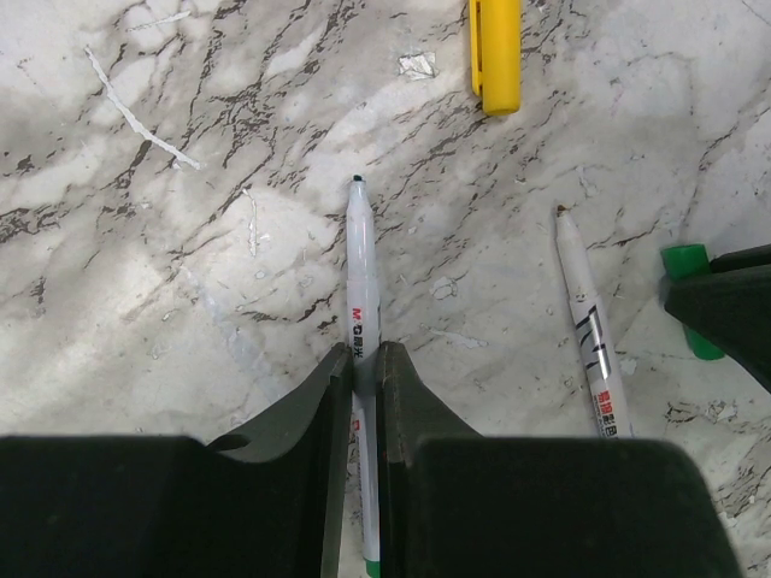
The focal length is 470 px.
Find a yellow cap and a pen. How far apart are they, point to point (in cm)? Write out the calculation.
Yellow cap: at (496, 45), depth ≈ 13.5 cm
Pen: at (595, 343), depth ≈ 15.3 cm
Gap across the image ≈ 9.5 cm
Depth gap = 15.3 - 13.5 = 1.8 cm
Distance = sqrt(gap across the image^2 + depth gap^2) = sqrt(9.5^2 + 1.8^2) = 9.7 cm
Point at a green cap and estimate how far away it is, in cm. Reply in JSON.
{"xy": [687, 261], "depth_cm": 15.4}
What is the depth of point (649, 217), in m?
0.159
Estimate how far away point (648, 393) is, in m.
0.169
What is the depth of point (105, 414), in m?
0.146
